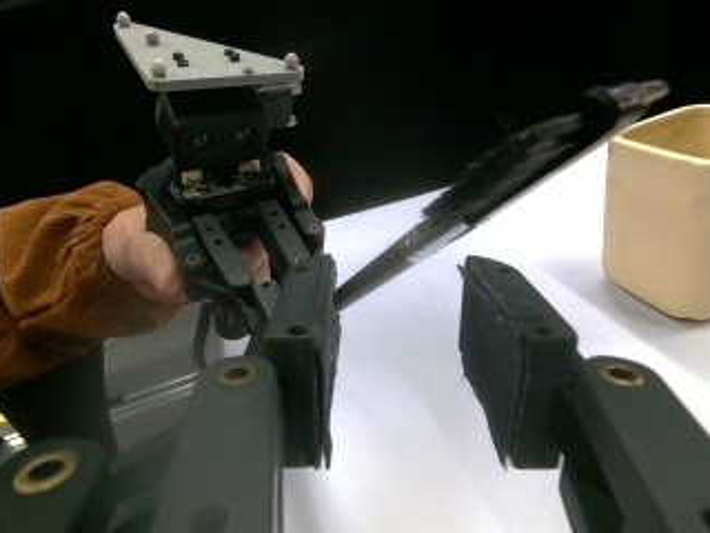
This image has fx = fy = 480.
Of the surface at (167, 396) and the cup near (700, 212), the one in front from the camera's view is the cup near (700, 212).
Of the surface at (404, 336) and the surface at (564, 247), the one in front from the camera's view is the surface at (404, 336).
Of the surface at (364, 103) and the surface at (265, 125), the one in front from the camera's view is the surface at (265, 125).
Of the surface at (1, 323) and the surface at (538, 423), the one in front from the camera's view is the surface at (538, 423).
